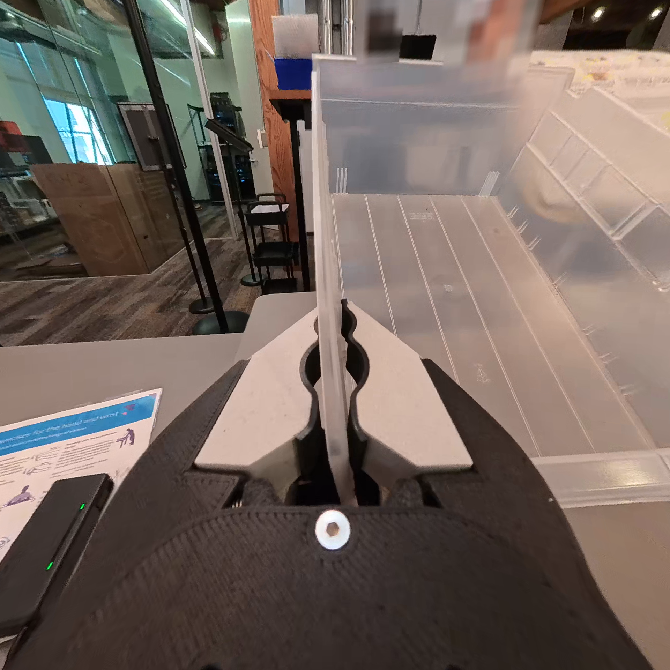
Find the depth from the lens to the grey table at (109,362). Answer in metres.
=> 0.533
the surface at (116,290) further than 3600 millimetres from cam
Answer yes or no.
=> no
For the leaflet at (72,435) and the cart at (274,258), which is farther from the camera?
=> cart
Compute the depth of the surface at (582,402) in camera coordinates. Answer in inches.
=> 7.2
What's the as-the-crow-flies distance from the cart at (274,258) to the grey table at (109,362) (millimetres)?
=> 1439
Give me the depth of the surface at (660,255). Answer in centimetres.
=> 16.8
